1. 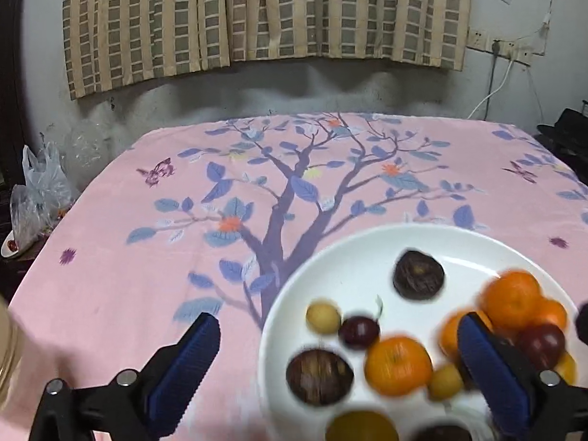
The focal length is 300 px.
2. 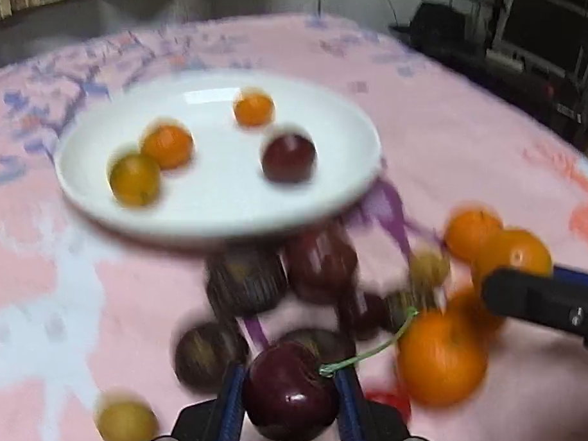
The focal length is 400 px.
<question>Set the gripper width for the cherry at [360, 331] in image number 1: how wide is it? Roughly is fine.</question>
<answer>Just about 0.03 m.</answer>
